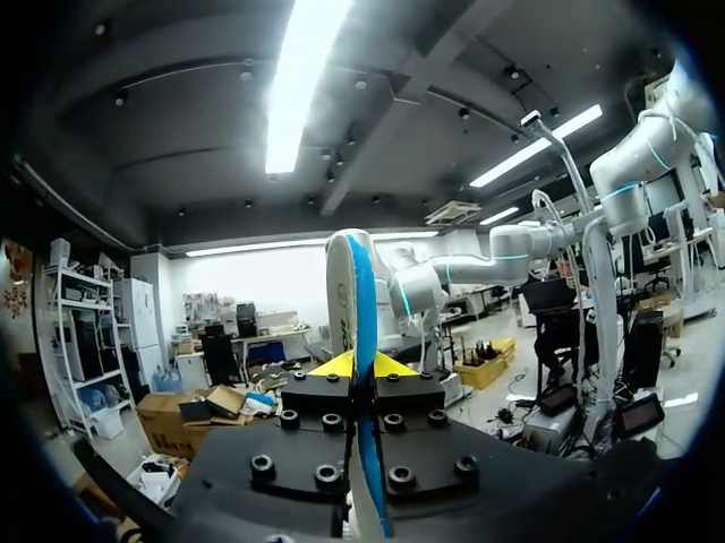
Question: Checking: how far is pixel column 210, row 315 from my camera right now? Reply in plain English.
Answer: Around 4.05 metres.

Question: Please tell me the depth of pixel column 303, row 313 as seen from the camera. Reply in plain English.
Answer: I'd say 4.67 metres.

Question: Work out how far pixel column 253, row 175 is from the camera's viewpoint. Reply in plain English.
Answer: Somewhere near 3.36 metres.

